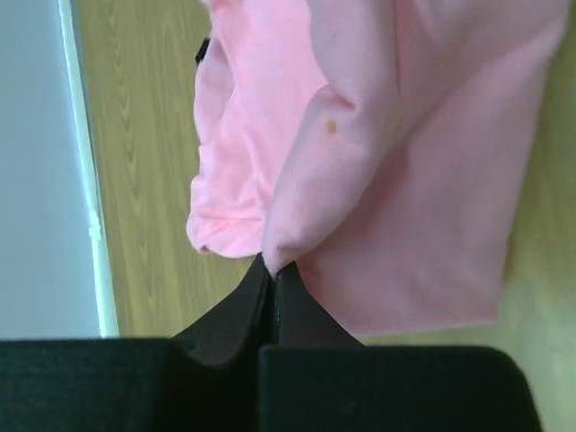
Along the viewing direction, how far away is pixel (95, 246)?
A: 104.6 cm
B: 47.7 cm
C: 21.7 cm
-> B: 47.7 cm
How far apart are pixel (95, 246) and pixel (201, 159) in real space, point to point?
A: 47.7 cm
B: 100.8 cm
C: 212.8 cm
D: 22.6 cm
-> D: 22.6 cm
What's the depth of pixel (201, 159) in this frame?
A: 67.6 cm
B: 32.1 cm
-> B: 32.1 cm
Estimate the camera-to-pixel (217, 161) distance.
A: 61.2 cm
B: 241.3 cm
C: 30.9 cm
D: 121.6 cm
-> C: 30.9 cm
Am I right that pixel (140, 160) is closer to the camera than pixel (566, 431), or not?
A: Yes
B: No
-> B: No
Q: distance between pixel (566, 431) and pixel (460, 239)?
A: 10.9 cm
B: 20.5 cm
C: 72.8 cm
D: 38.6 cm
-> A: 10.9 cm
